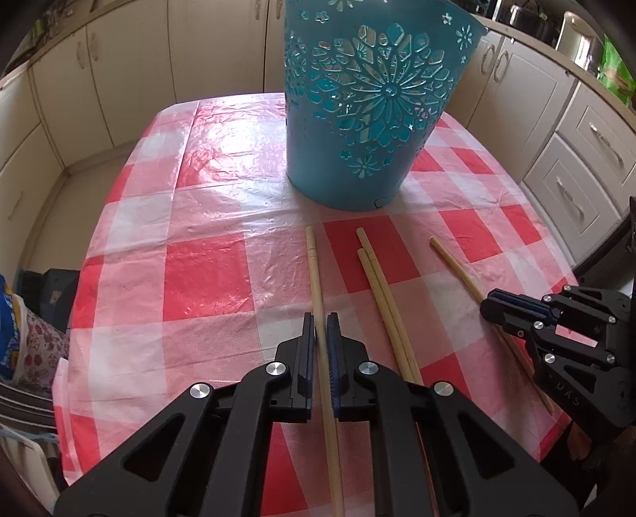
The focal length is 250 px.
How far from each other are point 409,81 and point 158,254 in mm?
180

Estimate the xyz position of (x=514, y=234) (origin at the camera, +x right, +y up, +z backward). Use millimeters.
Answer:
(219, 27, -203)

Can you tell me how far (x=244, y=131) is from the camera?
231 millimetres

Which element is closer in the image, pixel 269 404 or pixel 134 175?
pixel 269 404

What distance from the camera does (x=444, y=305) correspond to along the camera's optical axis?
14.8 cm

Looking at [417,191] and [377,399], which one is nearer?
[377,399]

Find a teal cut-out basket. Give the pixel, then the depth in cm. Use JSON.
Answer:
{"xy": [370, 119], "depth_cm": 11.5}

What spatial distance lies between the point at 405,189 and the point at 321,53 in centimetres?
14.9

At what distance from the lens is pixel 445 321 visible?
0.142 meters

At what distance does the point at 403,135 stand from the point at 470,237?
0.120m

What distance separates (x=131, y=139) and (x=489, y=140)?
149.6 cm

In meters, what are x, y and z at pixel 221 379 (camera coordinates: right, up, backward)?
(-0.048, -0.061, -0.107)

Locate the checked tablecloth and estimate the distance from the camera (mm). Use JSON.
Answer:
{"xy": [207, 271], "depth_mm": 140}

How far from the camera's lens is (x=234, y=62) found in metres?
0.674

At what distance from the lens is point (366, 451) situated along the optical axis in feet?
0.310

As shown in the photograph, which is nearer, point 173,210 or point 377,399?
point 377,399

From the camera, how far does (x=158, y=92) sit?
66.2 cm

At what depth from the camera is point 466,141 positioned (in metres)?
0.305

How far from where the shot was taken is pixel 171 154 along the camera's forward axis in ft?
0.651
